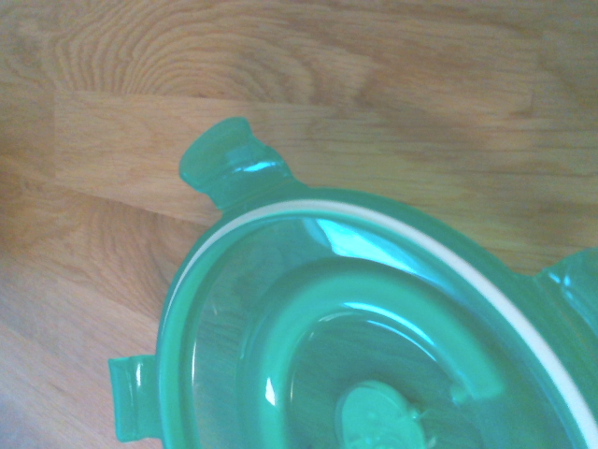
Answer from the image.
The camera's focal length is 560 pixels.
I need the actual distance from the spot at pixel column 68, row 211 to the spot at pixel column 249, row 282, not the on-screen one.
14.4 cm
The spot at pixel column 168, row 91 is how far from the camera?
23.6 cm
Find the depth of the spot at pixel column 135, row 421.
21.5 cm
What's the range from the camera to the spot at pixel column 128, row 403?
21.4 cm
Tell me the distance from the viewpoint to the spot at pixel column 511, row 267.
15.1 cm
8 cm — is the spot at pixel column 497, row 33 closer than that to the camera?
No
